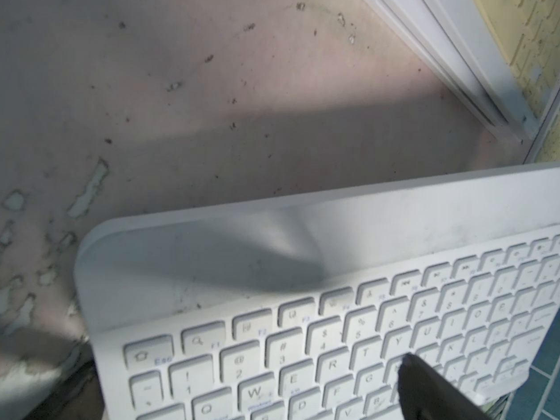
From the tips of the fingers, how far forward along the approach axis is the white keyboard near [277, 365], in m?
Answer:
0.009 metres.
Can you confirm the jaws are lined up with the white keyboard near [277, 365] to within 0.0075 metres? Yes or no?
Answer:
No.
